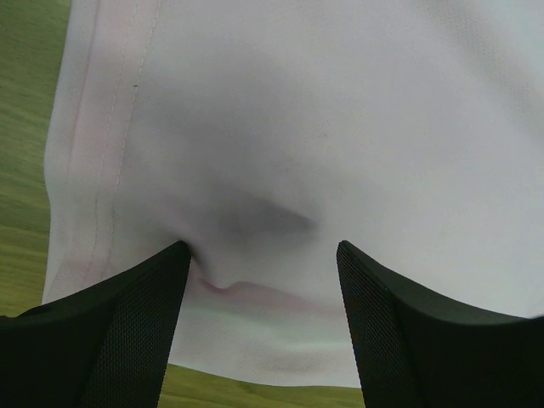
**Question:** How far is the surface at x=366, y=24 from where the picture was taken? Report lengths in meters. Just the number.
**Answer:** 0.135

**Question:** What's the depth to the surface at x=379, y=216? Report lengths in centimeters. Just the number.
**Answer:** 17.1

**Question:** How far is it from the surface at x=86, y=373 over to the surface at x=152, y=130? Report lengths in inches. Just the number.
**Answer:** 3.6

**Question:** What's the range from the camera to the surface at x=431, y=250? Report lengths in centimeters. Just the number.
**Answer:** 18.7

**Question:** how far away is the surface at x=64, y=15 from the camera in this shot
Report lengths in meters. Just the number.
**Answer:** 0.113

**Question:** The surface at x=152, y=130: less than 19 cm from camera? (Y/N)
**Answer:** Y

